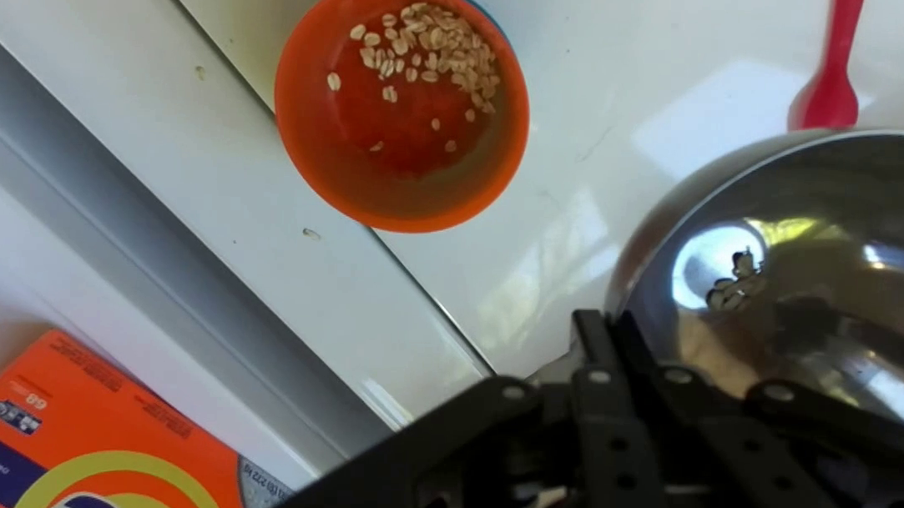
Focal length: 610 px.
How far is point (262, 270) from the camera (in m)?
0.383
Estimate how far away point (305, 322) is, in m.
0.402
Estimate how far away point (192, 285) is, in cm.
44.5
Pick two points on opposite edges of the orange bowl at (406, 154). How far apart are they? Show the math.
Real size: about 11.9 cm
Edge pixels: (275, 108), (528, 108)
Size in the image = 528 - 275 = 253 px
